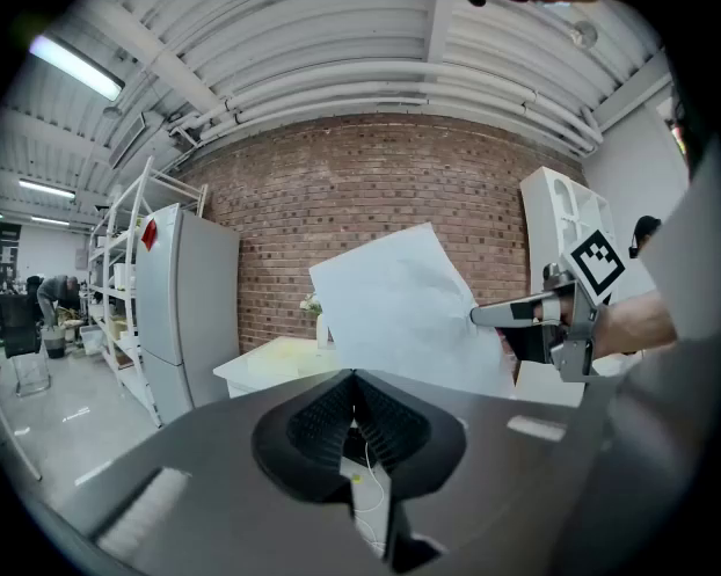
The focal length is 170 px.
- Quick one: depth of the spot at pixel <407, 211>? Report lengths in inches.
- 43.5 inches.
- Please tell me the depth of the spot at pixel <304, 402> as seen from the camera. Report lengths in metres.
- 0.066 metres.
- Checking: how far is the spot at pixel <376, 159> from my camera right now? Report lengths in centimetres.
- 111.7 centimetres.
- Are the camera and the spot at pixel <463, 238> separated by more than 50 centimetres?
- Yes.
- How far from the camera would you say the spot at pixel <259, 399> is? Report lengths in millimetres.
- 64 millimetres.
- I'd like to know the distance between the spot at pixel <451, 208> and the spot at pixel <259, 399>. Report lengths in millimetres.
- 1362 millimetres.
